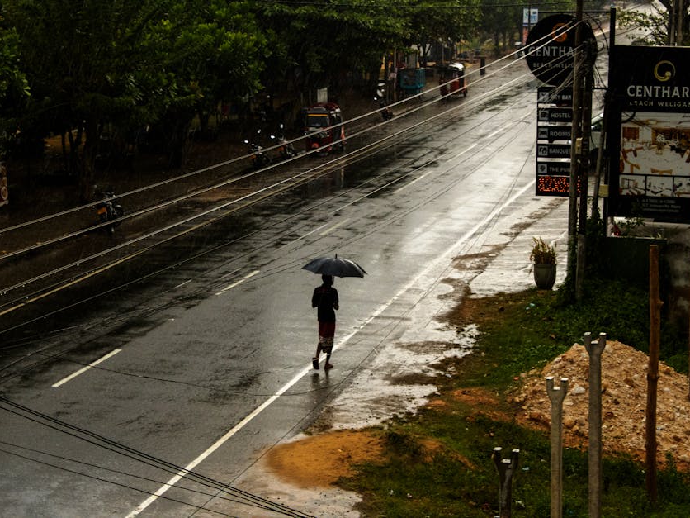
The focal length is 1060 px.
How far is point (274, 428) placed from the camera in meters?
17.1

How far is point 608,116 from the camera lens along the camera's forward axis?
23.8m

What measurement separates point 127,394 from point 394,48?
42.2 metres

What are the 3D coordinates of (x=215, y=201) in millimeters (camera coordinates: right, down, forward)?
(-4597, -2056, 37844)

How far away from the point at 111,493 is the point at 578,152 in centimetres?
1404

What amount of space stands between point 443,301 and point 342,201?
12675mm

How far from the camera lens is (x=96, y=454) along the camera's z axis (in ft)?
52.0

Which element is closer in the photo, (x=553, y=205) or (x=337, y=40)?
(x=553, y=205)

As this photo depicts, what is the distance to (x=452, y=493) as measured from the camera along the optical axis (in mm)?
14703

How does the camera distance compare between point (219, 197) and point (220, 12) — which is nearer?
point (219, 197)

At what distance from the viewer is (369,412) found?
18.0 meters

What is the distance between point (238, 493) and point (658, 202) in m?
13.5

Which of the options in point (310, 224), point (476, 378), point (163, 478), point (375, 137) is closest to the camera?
point (163, 478)

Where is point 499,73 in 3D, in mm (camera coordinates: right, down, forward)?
(10978, -13115, 75437)

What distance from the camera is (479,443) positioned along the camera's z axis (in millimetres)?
16563

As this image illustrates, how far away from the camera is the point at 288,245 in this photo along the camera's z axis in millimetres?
30969

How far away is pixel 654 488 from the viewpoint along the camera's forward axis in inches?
598

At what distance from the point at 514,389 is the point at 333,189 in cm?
2209

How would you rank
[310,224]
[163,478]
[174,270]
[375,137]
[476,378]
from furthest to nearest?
[375,137] → [310,224] → [174,270] → [476,378] → [163,478]

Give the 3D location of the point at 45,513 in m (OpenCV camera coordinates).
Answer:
(-3.89, 3.31, 13.83)

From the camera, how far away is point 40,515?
45.2 feet

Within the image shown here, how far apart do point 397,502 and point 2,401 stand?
773cm

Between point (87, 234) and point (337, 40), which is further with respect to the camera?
point (337, 40)
